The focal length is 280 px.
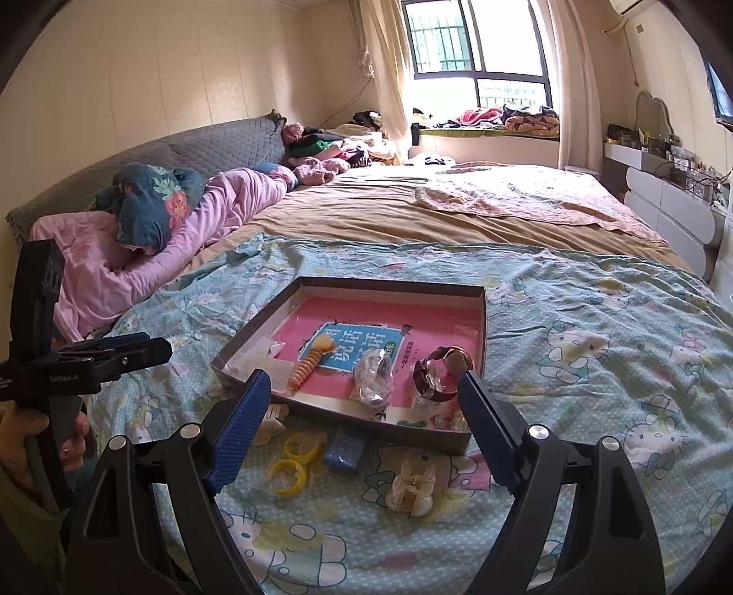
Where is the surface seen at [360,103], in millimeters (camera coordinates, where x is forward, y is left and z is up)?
(2379, 29, 2039)

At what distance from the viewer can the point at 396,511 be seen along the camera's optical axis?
0.577 ft

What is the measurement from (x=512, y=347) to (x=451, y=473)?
0.173 m

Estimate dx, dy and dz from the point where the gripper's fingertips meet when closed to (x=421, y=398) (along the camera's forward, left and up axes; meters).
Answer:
(0.115, -0.052, -0.053)

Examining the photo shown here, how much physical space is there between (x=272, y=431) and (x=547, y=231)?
0.669 metres

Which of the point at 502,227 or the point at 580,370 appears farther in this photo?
the point at 502,227

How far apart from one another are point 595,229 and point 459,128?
7.717 feet

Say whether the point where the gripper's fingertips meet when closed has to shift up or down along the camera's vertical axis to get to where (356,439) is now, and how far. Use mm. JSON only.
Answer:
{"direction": "down", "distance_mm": 84}

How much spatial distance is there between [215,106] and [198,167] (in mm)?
669

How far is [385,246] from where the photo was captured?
622 millimetres

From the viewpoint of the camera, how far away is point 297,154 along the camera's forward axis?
202.7cm

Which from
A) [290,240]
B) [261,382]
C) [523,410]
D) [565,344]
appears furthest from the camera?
[290,240]

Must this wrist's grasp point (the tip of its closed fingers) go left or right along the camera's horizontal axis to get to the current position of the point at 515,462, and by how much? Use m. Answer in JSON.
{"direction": "right", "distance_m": 0.045}

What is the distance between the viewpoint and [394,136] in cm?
226.8

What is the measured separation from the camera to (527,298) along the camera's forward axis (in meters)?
0.371

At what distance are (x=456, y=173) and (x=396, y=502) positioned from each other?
4.659 ft

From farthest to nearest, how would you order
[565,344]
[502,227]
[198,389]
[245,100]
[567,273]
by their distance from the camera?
[245,100] → [502,227] → [567,273] → [198,389] → [565,344]

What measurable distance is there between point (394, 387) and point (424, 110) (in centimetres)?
330.8

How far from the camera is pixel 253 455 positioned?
23.8 centimetres

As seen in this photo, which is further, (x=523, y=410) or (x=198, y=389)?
(x=198, y=389)

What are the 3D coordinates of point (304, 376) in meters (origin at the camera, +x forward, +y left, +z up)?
(0.314, 0.068, -0.087)

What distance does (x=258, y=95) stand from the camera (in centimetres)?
184.3

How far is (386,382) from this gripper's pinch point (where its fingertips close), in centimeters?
15.1

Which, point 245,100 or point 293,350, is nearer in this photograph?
point 293,350

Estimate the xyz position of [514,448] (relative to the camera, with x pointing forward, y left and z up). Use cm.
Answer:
(6.9, -4.7, -4.5)

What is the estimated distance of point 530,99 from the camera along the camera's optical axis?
217.7cm

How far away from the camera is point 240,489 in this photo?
201 mm
